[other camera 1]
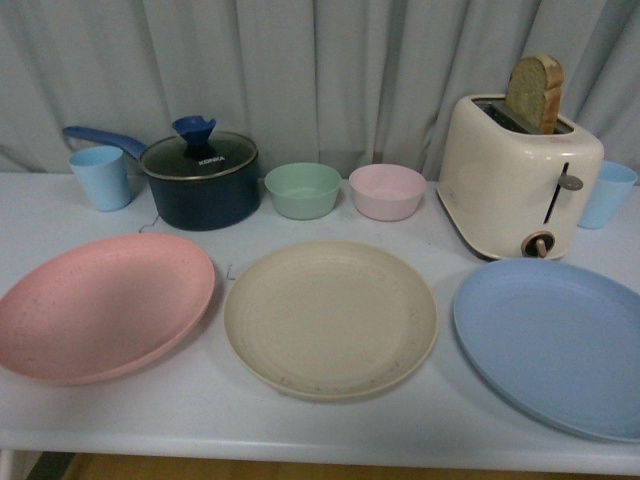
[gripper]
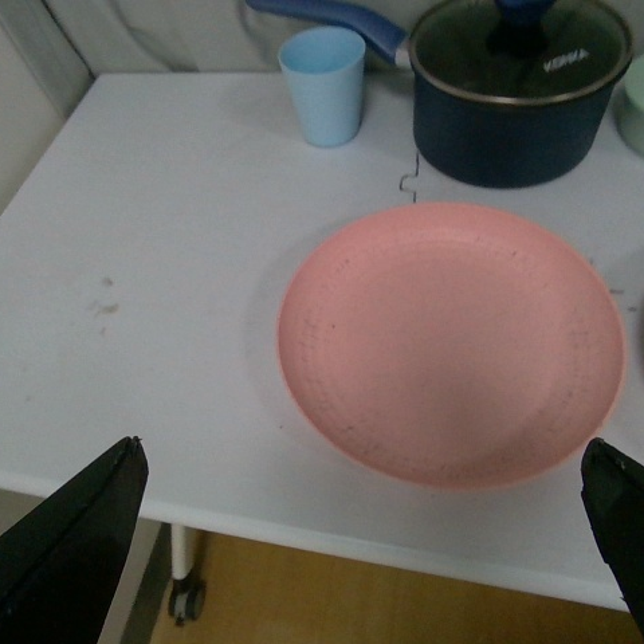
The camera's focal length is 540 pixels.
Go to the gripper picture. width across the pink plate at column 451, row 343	22.7 centimetres.
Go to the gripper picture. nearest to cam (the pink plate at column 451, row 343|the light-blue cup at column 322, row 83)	The pink plate.
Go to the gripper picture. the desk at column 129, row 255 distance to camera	48.2 centimetres.
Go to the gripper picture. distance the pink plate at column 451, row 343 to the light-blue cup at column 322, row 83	25.0 centimetres.
